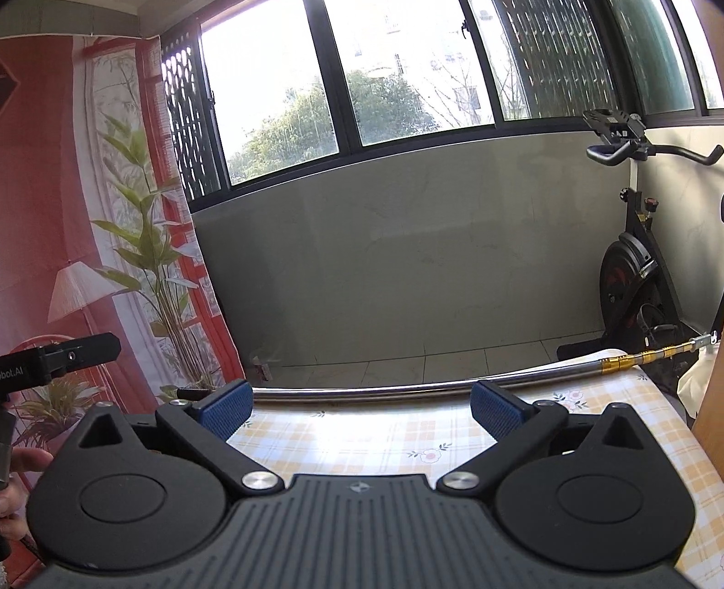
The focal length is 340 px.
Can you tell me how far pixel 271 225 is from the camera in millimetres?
1672

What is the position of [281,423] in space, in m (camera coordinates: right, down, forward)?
(-0.159, 0.256, 0.634)

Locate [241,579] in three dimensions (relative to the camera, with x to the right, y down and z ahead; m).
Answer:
(-0.016, 0.039, 0.032)

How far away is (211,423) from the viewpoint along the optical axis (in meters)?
0.09

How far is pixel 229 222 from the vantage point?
171.5 centimetres

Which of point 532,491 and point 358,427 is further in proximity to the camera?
point 358,427

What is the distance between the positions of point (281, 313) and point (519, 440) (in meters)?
1.82

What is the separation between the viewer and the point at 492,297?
153.2 centimetres

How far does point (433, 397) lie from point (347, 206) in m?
1.13

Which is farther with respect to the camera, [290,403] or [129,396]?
[129,396]

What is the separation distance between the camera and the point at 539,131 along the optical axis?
125.7 cm

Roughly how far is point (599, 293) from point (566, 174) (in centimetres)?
58.9

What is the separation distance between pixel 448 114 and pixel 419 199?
18.52 inches

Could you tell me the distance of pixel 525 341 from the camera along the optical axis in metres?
1.56

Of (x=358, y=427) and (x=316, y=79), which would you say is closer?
(x=358, y=427)

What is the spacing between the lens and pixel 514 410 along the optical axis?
9.1 cm

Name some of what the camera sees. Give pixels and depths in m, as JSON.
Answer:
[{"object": "checked tablecloth", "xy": [390, 435], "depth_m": 0.541}, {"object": "long metal pole", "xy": [408, 388], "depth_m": 0.621}, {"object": "printed red curtain", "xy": [88, 252], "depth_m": 0.726}]

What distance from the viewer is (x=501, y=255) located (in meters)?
1.46
